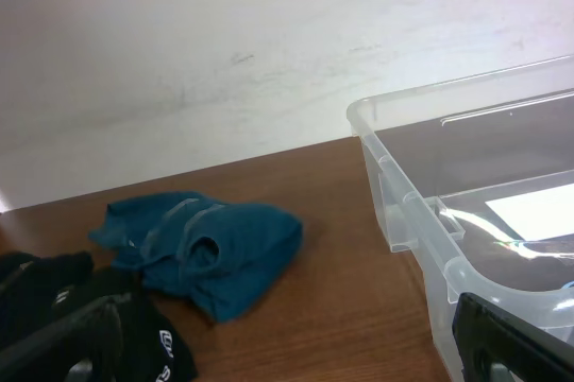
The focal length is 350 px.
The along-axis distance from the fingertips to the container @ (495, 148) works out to 11.7 in.
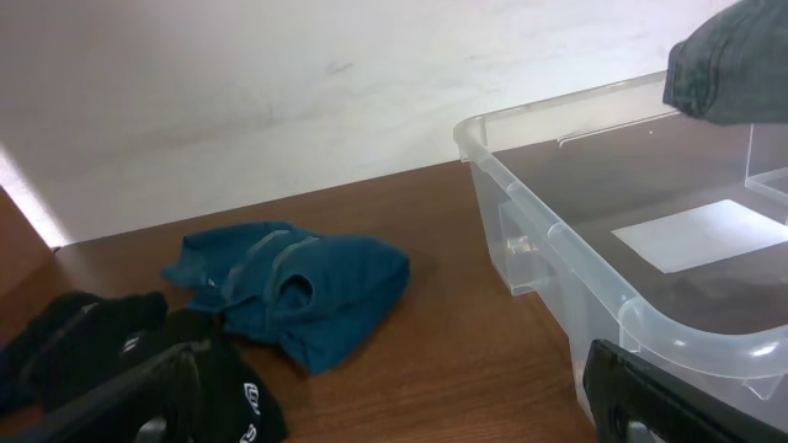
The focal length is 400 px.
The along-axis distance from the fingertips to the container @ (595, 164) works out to 11.5 in.
